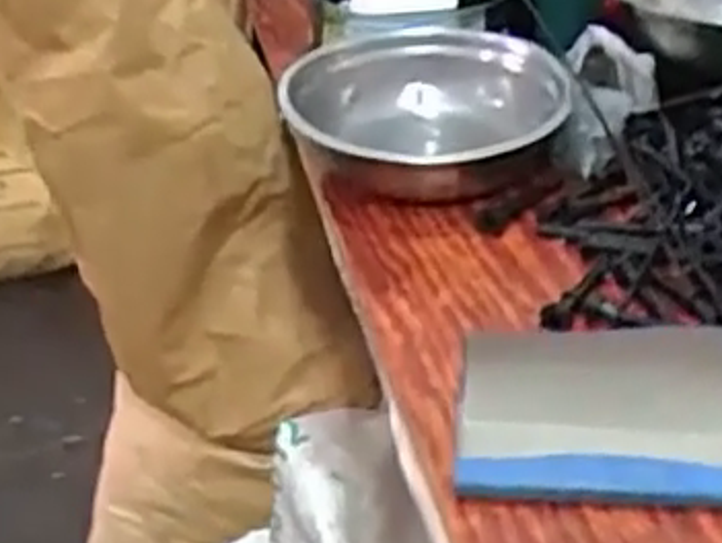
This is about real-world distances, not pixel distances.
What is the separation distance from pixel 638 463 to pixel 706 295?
185 mm

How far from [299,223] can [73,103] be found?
0.251m

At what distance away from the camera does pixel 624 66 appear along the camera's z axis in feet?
3.309

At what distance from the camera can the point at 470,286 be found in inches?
34.58

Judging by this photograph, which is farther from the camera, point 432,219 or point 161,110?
point 161,110

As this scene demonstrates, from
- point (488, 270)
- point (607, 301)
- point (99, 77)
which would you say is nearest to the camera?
point (607, 301)

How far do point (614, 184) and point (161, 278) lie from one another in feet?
1.760

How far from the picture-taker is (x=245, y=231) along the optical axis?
4.210 feet

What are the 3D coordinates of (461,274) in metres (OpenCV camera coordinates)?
(0.073, 0.002, 0.902)

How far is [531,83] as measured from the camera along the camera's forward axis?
1031 millimetres

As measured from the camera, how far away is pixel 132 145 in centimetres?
122.1

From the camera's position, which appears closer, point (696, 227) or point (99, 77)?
point (696, 227)

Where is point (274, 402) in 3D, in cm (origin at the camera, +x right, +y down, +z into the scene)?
(-9.0, 13.7, 132.9)

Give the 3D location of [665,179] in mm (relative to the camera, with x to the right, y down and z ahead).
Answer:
(222, -67, 905)

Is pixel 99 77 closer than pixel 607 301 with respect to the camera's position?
No

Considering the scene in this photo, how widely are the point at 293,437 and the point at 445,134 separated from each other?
11.72 inches

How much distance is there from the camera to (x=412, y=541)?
3.592ft

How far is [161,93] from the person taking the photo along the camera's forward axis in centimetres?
120.4

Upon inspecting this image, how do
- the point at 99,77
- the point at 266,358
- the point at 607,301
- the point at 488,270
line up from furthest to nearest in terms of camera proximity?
1. the point at 266,358
2. the point at 99,77
3. the point at 488,270
4. the point at 607,301

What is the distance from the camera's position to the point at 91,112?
1.187m

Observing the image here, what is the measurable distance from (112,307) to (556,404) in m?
0.701

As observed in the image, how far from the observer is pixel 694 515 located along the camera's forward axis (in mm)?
639

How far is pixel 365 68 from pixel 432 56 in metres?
0.061
